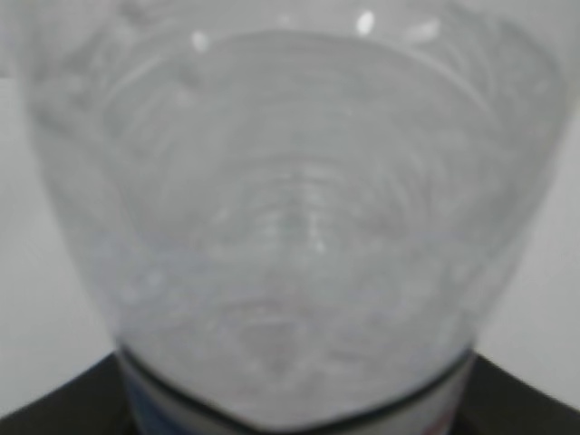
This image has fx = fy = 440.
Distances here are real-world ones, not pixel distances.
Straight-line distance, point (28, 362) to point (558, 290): 10.6 in.
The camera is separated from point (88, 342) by 8.8 in.
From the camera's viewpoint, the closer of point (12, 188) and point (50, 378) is point (50, 378).
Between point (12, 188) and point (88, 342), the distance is 6.3 in.
